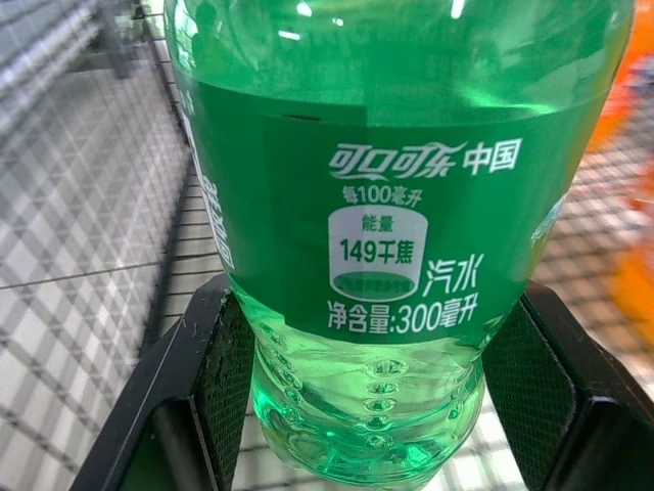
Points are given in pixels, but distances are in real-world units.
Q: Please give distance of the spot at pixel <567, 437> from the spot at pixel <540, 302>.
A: Approximately 2.2 centimetres
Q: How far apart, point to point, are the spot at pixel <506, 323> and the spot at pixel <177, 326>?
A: Approximately 6.0 centimetres
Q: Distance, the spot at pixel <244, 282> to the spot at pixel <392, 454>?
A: Approximately 5.3 centimetres
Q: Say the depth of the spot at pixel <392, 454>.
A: Approximately 8.7 centimetres
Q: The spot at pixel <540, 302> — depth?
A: Approximately 7.2 centimetres
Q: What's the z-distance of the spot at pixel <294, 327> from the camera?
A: Approximately 6.5 centimetres
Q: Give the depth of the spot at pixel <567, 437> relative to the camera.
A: Approximately 6.1 centimetres
